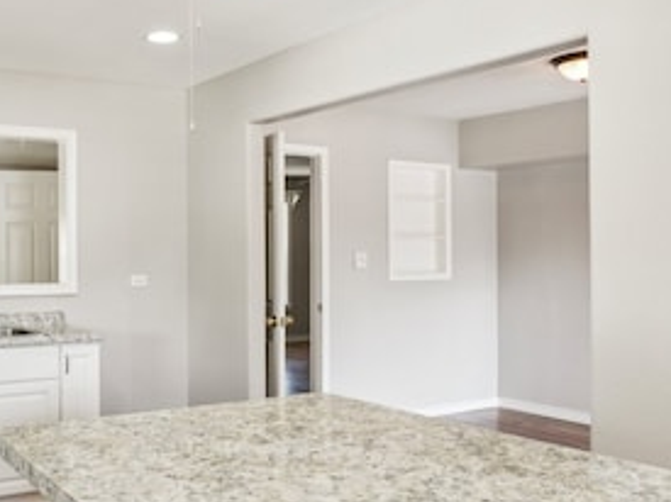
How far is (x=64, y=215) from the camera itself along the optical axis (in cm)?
440

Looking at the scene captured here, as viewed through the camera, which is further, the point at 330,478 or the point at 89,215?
the point at 89,215

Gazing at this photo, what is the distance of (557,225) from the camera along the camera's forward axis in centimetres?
640

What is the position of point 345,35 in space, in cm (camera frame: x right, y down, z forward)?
(2, -100, 366)

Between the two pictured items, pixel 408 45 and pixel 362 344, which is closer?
pixel 408 45

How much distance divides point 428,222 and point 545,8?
11.6 ft

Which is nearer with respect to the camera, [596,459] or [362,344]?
[596,459]

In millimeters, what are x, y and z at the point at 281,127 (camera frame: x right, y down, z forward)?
(-352, -763, 4833)

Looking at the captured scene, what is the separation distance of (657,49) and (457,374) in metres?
4.19

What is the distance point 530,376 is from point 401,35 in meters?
3.85

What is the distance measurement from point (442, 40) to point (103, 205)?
230 centimetres

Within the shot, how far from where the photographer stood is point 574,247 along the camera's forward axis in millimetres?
6256

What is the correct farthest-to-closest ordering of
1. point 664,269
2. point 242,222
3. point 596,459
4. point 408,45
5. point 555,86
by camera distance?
point 555,86
point 242,222
point 408,45
point 664,269
point 596,459

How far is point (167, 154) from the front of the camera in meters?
4.81

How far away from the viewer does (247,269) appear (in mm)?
4378

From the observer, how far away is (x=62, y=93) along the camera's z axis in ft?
14.3

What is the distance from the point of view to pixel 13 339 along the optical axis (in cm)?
366

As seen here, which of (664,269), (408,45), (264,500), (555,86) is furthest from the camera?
(555,86)

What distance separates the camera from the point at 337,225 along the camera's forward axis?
5.74 meters

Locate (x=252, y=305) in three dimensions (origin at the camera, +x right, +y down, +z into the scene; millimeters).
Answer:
(-484, 312, 4379)

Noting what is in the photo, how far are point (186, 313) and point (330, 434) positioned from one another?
10.8 feet

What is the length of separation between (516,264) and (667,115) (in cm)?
412

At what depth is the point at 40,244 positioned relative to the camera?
199 inches
